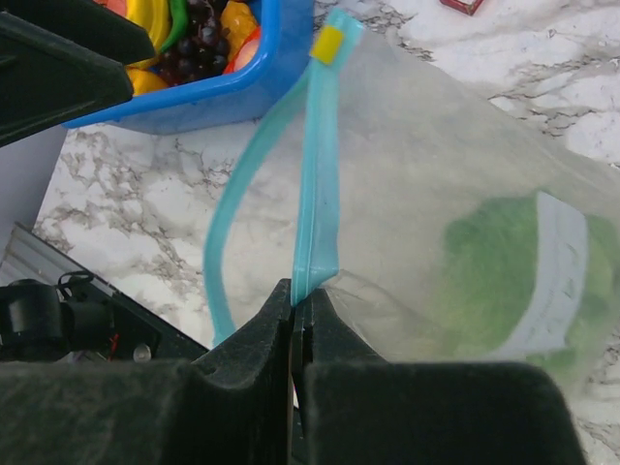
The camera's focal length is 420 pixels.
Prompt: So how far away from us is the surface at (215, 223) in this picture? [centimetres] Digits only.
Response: 50.9

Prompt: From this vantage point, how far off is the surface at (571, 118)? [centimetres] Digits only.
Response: 34.7

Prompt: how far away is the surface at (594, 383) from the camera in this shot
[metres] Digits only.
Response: 0.314

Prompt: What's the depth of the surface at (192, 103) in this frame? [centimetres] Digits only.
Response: 42.6

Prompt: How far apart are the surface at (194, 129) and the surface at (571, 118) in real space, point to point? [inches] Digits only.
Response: 16.4

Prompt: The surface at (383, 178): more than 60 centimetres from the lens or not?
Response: no

